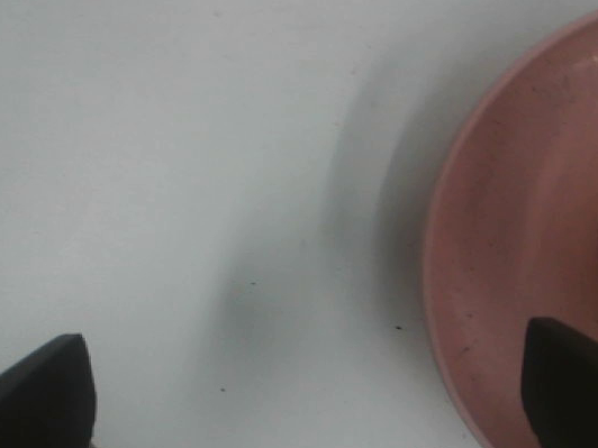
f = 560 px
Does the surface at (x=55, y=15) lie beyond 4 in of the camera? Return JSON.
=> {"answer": true}
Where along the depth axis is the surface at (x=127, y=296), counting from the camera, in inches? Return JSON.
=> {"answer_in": 9.0}
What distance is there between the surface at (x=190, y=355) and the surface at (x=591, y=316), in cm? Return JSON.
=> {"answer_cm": 16.5}
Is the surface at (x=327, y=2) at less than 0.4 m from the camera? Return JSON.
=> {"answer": true}
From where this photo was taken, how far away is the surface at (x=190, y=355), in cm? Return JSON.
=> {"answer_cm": 22.9}
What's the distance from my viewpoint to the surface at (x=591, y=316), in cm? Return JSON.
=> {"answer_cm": 23.2}
